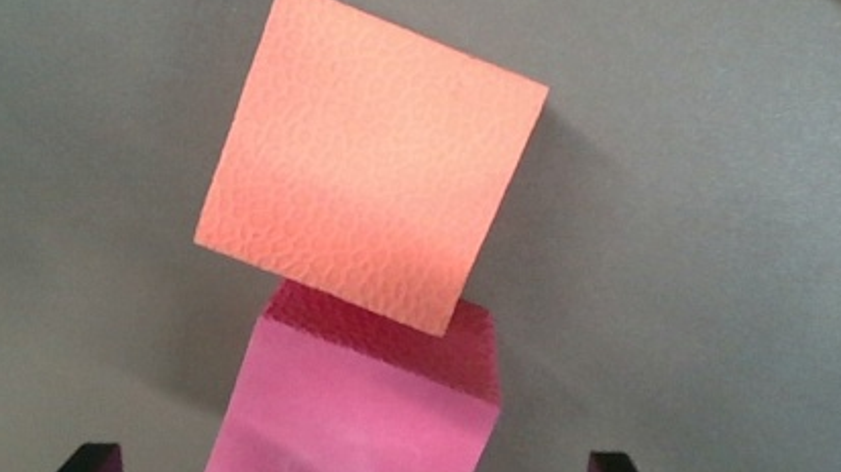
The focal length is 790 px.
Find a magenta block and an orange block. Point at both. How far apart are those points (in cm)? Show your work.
Magenta block: pixel (361, 418), depth ~ 18.3 cm
Orange block: pixel (373, 145), depth ~ 16.7 cm
Difference in the image plane ~ 6.2 cm
Depth difference = 18.3 - 16.7 = 1.6 cm
Straight-line distance = sqrt(difference in the image plane**2 + depth difference**2) = sqrt(6.2**2 + 1.6**2) = 6.4 cm
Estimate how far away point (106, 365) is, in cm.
24.7
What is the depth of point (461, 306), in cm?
23.1
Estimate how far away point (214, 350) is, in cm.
24.5
